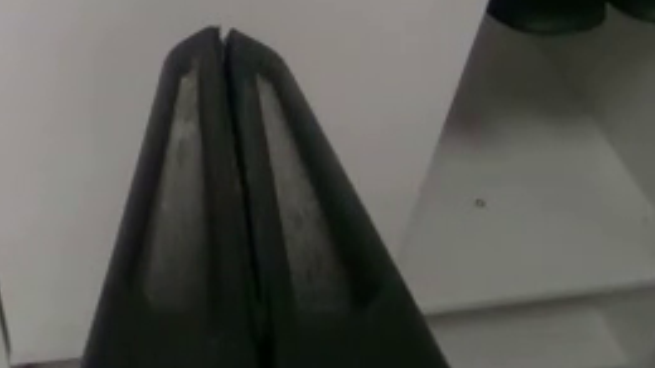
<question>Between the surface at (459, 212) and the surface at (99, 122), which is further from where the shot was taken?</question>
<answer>The surface at (459, 212) is farther.</answer>
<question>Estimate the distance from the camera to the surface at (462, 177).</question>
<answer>I'd say 71.5 centimetres.</answer>
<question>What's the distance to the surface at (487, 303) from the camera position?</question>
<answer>I'd say 65.3 centimetres.</answer>
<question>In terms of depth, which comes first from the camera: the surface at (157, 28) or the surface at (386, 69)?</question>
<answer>The surface at (157, 28) is the nearer one.</answer>
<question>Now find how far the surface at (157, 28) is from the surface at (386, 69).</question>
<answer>12.1 centimetres</answer>
